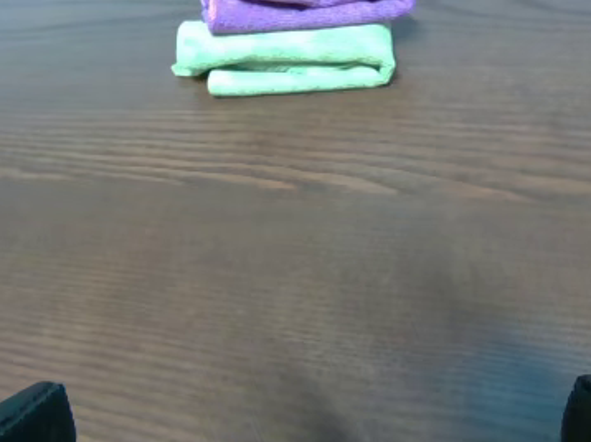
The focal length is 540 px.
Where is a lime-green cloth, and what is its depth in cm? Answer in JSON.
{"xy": [334, 58], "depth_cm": 38.3}
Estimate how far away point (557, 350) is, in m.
0.236
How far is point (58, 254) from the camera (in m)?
0.313
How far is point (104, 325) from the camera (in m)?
0.274
